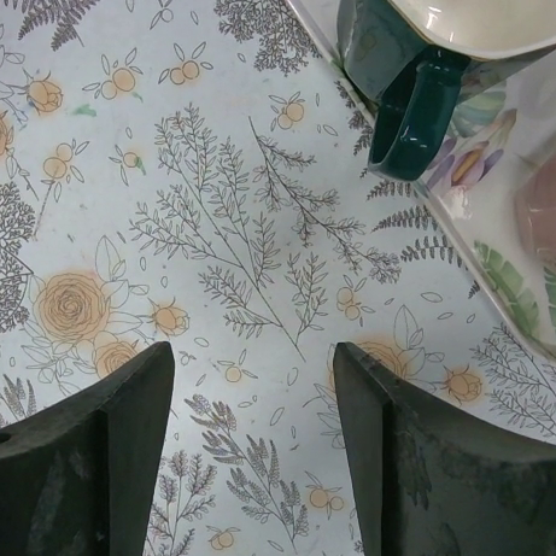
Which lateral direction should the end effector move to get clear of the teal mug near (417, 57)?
left

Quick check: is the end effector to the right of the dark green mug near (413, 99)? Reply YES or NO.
NO

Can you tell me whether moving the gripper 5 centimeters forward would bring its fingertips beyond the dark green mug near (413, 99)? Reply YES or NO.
NO

